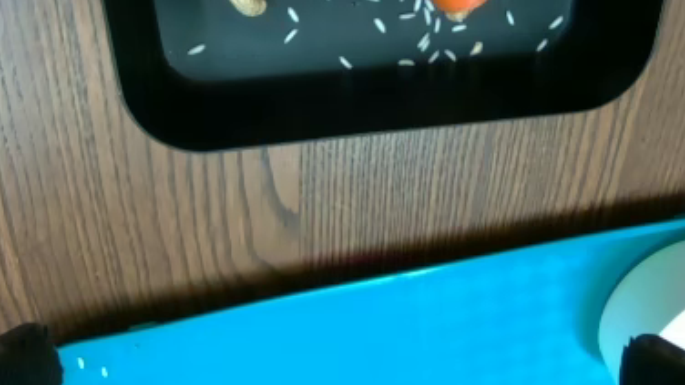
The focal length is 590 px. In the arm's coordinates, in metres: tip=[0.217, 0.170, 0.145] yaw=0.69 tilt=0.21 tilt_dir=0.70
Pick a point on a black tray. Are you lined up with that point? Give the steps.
Black tray: at (263, 92)
Going straight down, the gripper lands at: (257, 66)
Error right in the image ≈ 0.002 m
Error up in the image ≈ -0.009 m
Image right, in the arm's axes = (cos(yaw), sin(yaw)) = (cos(0.69), sin(0.69)) = (0.771, 0.637)
Image up, in the arm's axes = (-sin(yaw), cos(yaw)) = (-0.637, 0.771)
Move = error right * image right + error up * image up = 0.002 * (0.771, 0.637) + (-0.009) * (-0.637, 0.771) = (0.007, -0.006) m
New position = tip + move = (0.217, 0.170) + (0.007, -0.006) = (0.224, 0.164) m
Distance to move = sqrt(0.007^2 + (-0.006)^2) = 0.009 m
Lined up (within 0.02 m)? 0.009 < 0.02, so yes
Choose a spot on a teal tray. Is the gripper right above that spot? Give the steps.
Teal tray: at (425, 371)
Going straight down, the gripper lands at: (257, 66)
Error right in the image ≈ 0.082 m
Error up in the image ≈ -0.178 m
Image right, in the arm's axes = (cos(yaw), sin(yaw)) = (cos(0.69), sin(0.69)) = (0.771, 0.637)
Image up, in the arm's axes = (-sin(yaw), cos(yaw)) = (-0.637, 0.771)
Move = error right * image right + error up * image up = 0.082 * (0.771, 0.637) + (-0.178) * (-0.637, 0.771) = (0.177, -0.085) m
New position = tip + move = (0.217, 0.170) + (0.177, -0.085) = (0.394, 0.085) m
Distance to move = sqrt(0.177^2 + (-0.085)^2) = 0.196 m
Lined up (within 0.02 m)? 0.196 >= 0.02, so no
